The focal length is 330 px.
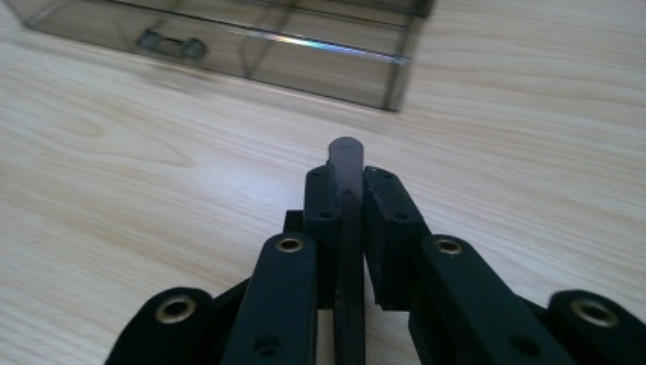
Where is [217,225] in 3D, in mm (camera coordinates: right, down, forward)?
(-41, 17, 128)

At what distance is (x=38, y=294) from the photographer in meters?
0.114

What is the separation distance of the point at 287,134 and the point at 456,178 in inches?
3.01

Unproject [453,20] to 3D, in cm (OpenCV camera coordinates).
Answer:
(7.9, -9.8, 19.9)

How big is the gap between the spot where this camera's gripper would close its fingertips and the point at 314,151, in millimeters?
42

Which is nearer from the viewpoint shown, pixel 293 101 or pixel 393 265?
pixel 393 265

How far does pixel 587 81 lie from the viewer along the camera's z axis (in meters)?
0.170

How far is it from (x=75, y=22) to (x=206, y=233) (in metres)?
0.175

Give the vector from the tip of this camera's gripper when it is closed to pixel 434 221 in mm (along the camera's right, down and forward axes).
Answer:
(35, 9, 16)

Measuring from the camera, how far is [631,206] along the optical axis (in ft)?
0.432

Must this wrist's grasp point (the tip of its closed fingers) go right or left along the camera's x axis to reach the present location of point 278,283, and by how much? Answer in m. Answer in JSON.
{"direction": "left", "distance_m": 0.017}

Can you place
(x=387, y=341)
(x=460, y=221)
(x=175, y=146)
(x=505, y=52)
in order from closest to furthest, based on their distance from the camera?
(x=387, y=341), (x=460, y=221), (x=175, y=146), (x=505, y=52)

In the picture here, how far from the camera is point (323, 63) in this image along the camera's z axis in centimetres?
17.8

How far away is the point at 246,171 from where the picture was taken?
14.1 cm

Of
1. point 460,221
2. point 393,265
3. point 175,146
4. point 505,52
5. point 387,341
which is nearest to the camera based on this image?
point 393,265

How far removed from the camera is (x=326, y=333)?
0.302 ft

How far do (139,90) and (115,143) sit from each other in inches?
1.38

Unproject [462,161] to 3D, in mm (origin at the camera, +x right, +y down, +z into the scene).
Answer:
(61, -9, 143)

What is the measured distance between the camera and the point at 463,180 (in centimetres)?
13.8

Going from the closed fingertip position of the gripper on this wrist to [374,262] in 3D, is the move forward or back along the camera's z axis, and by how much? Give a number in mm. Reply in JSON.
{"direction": "back", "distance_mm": 30}

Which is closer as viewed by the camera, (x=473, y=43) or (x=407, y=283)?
(x=407, y=283)

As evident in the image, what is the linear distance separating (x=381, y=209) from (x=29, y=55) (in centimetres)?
22.2

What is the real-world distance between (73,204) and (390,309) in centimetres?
13.1

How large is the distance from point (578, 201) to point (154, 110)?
0.631ft

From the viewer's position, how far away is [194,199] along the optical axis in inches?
5.29

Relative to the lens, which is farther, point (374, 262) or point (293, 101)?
point (293, 101)

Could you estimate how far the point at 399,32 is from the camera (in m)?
0.192
